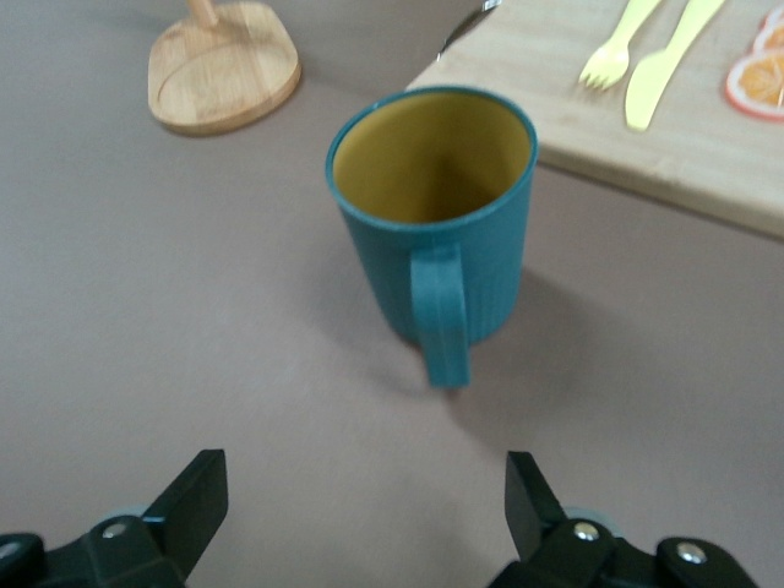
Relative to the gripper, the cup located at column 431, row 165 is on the right.
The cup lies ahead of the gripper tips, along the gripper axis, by seventy-nine millimetres.
